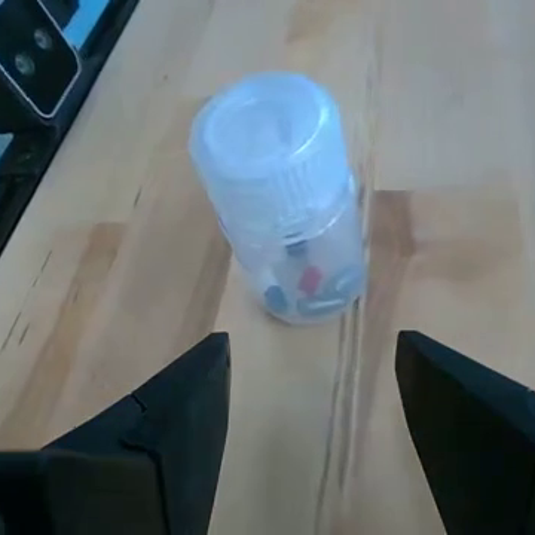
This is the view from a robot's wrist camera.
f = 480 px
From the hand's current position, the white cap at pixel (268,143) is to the left.
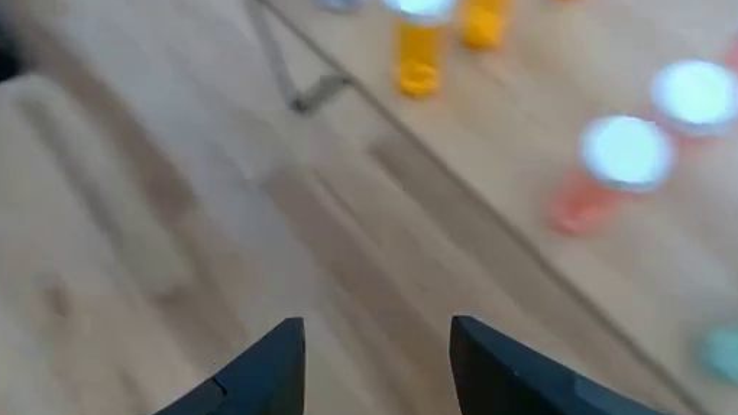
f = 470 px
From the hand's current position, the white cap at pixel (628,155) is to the right.
